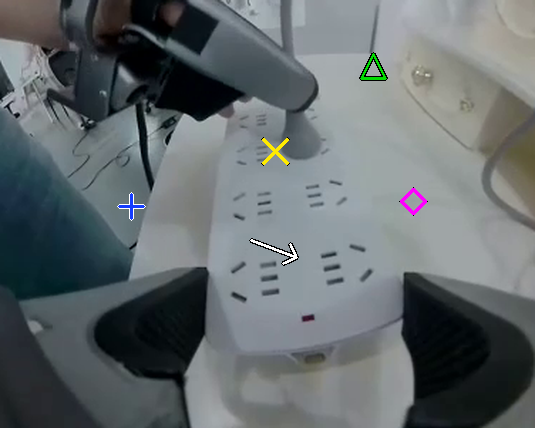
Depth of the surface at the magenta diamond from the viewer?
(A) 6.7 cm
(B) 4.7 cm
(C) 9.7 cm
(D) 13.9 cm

D

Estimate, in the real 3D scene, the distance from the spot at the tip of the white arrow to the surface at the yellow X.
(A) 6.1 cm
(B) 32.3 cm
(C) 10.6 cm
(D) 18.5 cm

A

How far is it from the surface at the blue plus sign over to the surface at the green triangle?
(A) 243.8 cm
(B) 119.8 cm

B

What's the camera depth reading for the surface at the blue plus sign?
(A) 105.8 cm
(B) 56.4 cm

A

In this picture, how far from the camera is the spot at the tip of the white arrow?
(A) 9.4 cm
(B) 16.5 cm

A

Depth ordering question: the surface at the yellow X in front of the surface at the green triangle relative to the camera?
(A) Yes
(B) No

A

